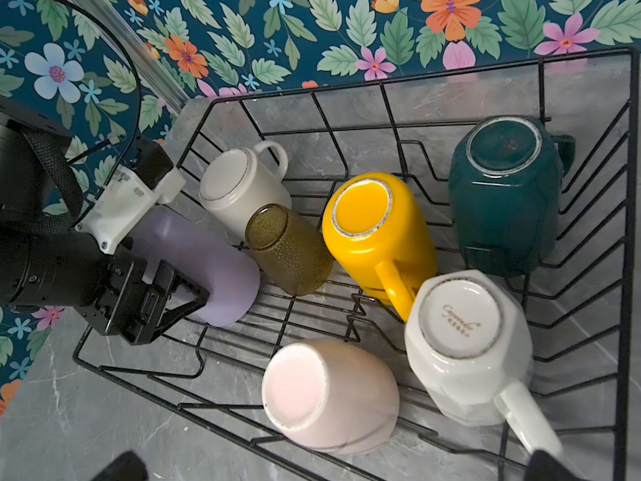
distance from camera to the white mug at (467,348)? 20.7 cm
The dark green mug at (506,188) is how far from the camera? 24.7 cm
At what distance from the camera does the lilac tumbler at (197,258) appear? 38.1 cm
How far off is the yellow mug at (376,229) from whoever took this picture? 28.5 cm
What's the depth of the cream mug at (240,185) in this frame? 41.8 cm
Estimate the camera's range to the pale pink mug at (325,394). 24.0 cm
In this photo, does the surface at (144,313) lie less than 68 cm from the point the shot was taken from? yes
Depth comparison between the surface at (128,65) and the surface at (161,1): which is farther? the surface at (128,65)
